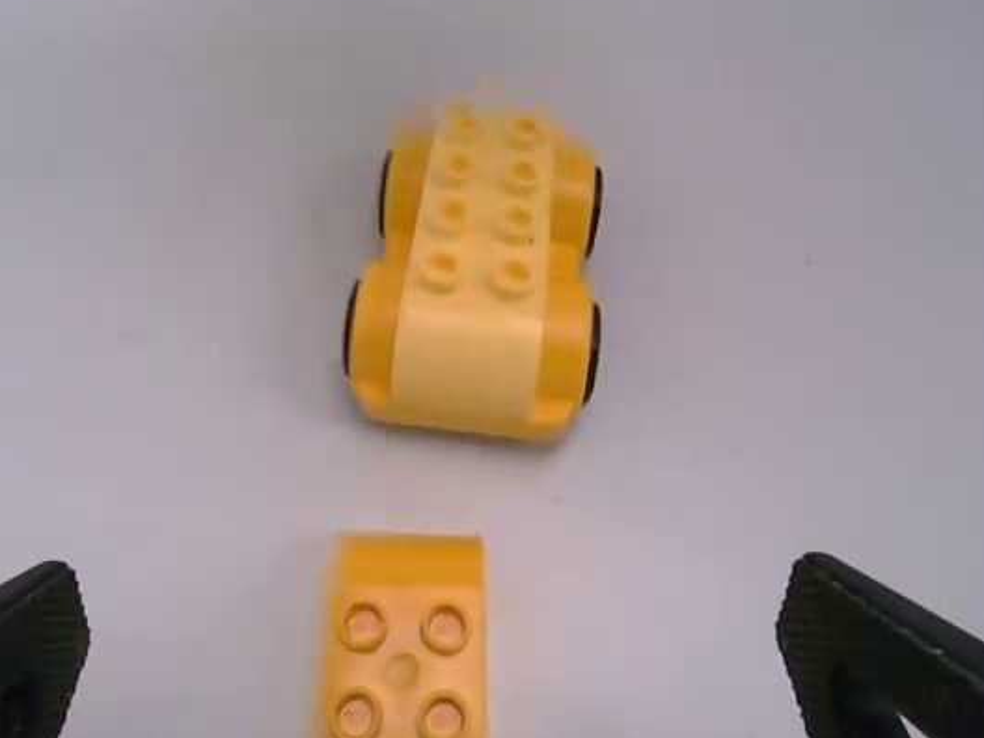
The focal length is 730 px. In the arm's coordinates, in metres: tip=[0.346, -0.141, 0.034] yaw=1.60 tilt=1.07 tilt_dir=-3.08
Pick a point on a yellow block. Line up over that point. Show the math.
Yellow block: pixel (403, 656)
Spot straight below the gripper: (452, 668)
Offset right in the image: about -0.009 m
Offset up in the image: about 0.001 m
Image right, in the arm's axes = (cos(yaw), sin(yaw)) = (cos(1.60), sin(1.60)) = (-0.029, 1.000)
Image up, in the arm's axes = (-sin(yaw), cos(yaw)) = (-1.000, -0.029)
Move = offset right * image right + offset up * image up = -0.009 * (-0.029, 1.000) + 0.001 * (-1.000, -0.029) = (-0.001, -0.009) m
Goal = tip + move = (0.346, -0.141) + (-0.001, -0.009) = (0.345, -0.150) m
Length of the move = sqrt((-0.001)^2 + (-0.009)^2) = 0.009 m
Lined up to begin with (within 0.02 m)? 0.009 < 0.02, so yes
